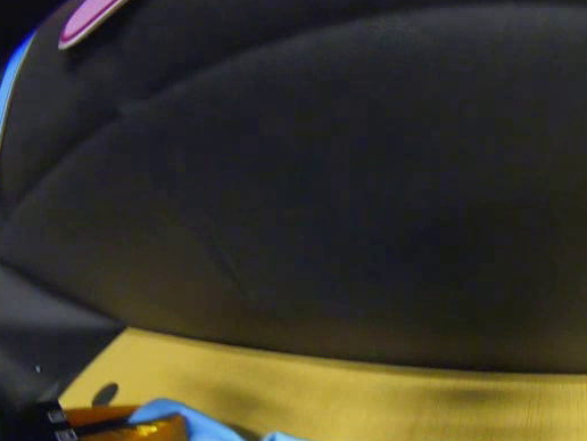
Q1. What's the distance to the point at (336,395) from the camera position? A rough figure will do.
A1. About 26 cm.

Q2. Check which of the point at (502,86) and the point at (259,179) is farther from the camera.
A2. The point at (259,179).

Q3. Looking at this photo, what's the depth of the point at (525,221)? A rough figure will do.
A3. About 12 cm.

